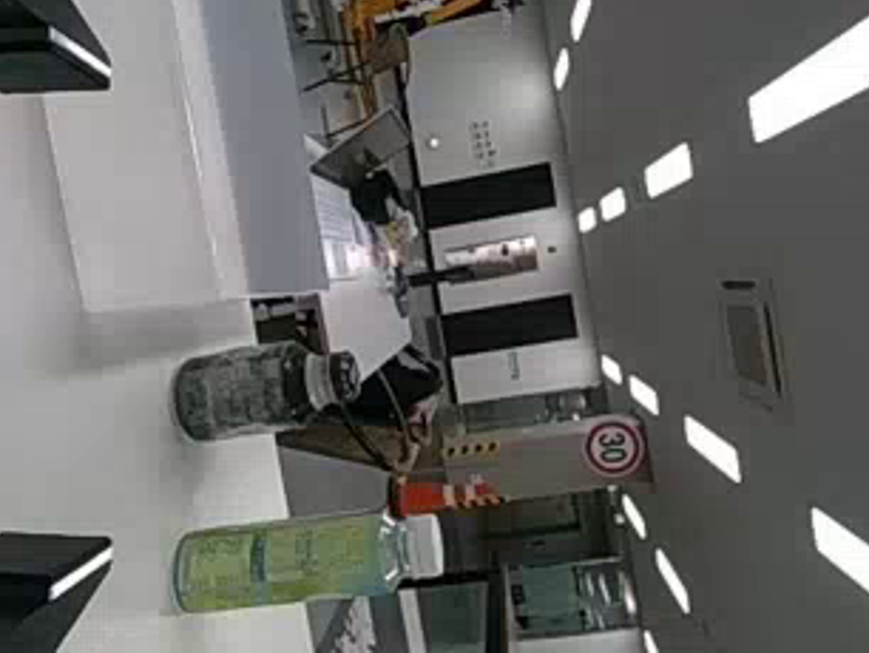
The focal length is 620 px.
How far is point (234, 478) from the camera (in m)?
0.541
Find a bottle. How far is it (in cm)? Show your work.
Position in the image: (333, 557)
Edge pixels: (173, 573), (441, 547)
Apparent size = sqrt((441 - 173)**2 + (573 - 547)**2) = 269 px
True size ~ 18.7 cm
Depth = focal length * true size / apparent size = 620 * 18.7 / 269 = 43.1 cm
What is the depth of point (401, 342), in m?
2.252
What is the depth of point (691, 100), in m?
4.489
